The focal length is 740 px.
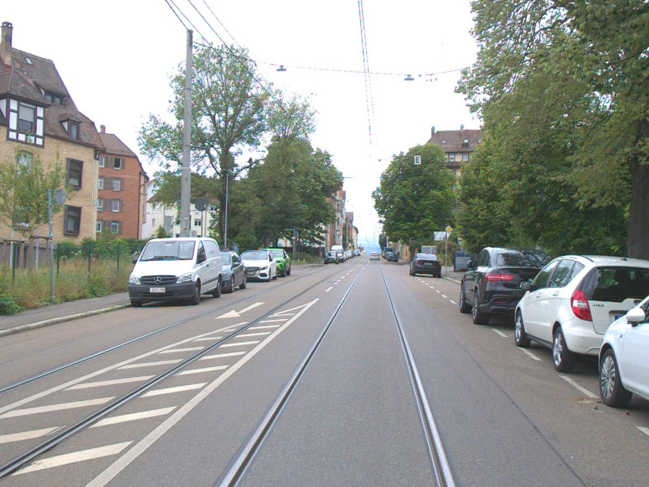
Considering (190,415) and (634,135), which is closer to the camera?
(190,415)

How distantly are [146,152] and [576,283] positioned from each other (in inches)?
2581

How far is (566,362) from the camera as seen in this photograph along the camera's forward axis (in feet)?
32.9

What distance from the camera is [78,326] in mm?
14977

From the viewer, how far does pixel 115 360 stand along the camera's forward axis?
1007cm

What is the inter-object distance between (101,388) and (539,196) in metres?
21.8

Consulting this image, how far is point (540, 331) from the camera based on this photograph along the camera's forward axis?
11544mm

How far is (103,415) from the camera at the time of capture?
22.4 feet

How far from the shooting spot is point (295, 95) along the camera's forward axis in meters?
71.4

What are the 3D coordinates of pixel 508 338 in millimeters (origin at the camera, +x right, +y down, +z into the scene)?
(3450, 1692, 13702)

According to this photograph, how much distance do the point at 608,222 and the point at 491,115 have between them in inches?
570

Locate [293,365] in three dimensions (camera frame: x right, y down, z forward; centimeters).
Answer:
(-40, 150, 948)

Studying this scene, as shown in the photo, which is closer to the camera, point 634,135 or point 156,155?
point 634,135

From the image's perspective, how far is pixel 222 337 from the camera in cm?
1261

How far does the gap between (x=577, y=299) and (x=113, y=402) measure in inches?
248

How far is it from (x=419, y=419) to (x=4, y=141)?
47.9 metres

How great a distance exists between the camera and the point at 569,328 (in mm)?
9949

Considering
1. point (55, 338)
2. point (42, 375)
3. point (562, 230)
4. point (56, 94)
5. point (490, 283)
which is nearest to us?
point (42, 375)

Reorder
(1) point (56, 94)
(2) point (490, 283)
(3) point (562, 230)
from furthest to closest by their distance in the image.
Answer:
(1) point (56, 94) > (3) point (562, 230) > (2) point (490, 283)

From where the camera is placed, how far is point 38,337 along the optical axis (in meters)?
13.3

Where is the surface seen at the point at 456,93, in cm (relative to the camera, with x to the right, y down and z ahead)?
(340, -368, 1886)

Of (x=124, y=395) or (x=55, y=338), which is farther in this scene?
(x=55, y=338)

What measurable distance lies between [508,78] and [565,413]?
39.3 ft
